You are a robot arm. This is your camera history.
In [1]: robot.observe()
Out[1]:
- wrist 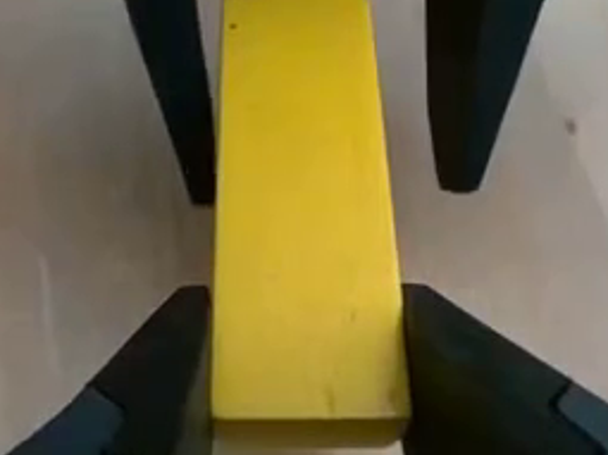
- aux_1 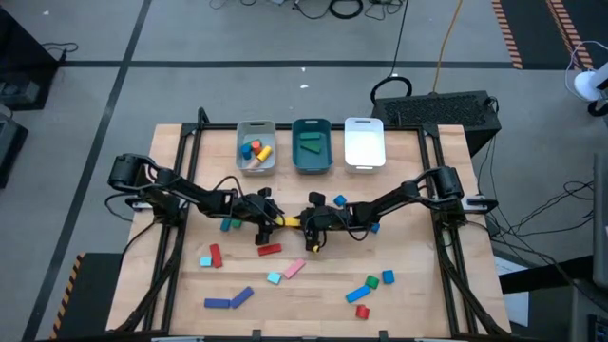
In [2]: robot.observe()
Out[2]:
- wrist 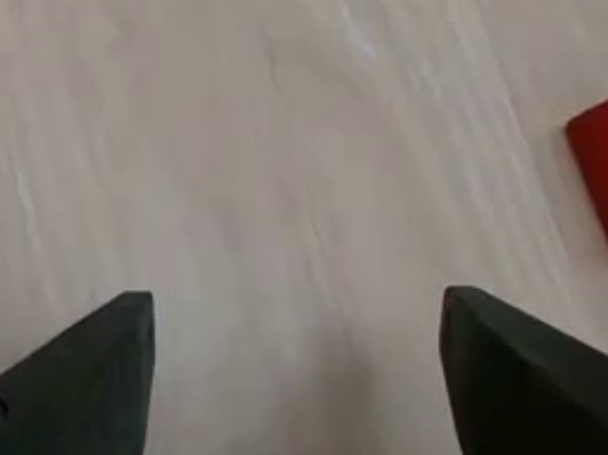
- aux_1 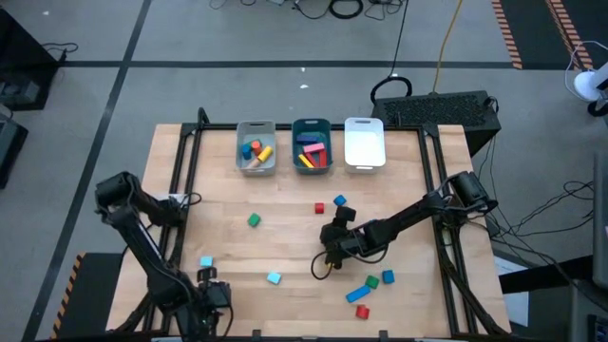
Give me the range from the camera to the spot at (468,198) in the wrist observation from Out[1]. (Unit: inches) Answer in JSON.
{"answer_in": 6.8}
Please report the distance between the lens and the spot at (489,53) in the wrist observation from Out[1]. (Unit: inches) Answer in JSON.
{"answer_in": 5.2}
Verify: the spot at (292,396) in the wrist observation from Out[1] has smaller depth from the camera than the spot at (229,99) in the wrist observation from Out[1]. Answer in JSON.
{"answer": true}
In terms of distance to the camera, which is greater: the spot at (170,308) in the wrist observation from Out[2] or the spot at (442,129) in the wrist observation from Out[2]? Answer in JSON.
{"answer": "spot at (442,129) in the wrist observation from Out[2]"}
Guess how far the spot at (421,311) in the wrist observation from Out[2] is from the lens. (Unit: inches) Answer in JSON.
{"answer_in": 5.2}
